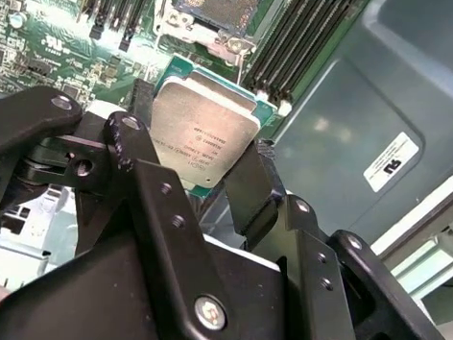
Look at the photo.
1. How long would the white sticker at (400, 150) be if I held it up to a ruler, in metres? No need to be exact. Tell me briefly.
0.03 m or so.
